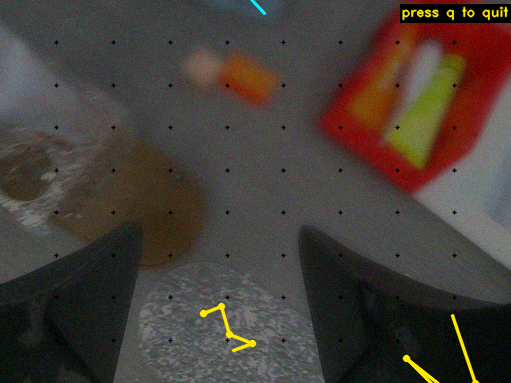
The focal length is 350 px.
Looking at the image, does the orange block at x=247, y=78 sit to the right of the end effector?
yes
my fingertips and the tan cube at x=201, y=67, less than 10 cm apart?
no
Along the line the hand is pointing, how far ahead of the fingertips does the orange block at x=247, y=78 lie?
21.6 cm
